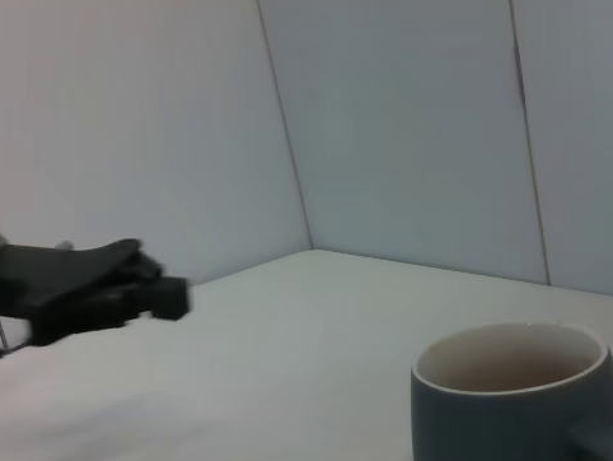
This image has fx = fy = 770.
Is it the spot at (270, 311) or the spot at (165, 298) that's farther from the camera?
[a] the spot at (165, 298)
[b] the spot at (270, 311)
-> [b]
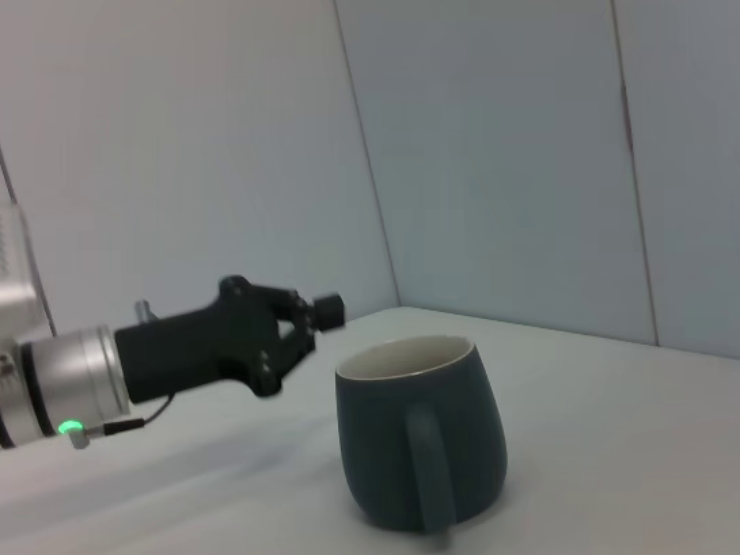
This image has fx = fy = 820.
Is it the spot at (409, 38) or the spot at (102, 516) that's farther from the camera?
[a] the spot at (409, 38)
[b] the spot at (102, 516)
-> [a]
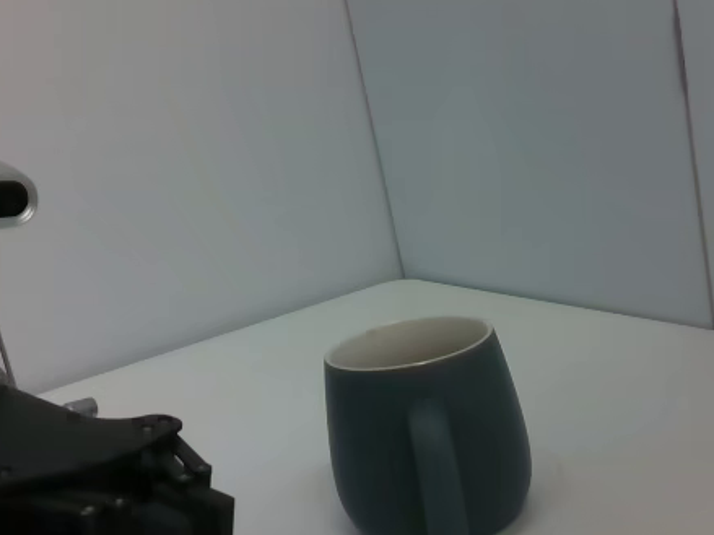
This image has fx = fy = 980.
Is it the spot at (275, 254) or the spot at (573, 339) that's farther from the camera?
[a] the spot at (275, 254)
[b] the spot at (573, 339)
-> [a]
